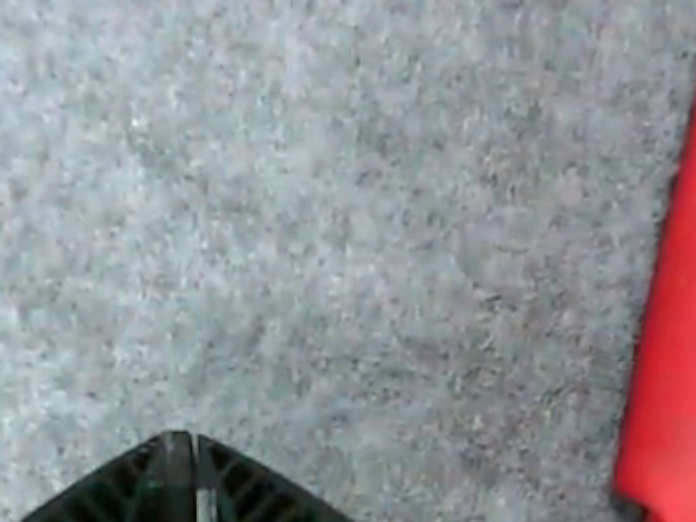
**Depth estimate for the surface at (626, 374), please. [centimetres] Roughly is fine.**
16cm

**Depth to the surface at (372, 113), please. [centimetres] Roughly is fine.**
15cm

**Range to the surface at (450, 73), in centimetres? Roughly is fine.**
16cm

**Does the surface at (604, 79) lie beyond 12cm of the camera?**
yes

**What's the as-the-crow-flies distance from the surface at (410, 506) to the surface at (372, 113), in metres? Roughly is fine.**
0.07m

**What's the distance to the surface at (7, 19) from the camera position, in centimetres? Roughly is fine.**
14cm

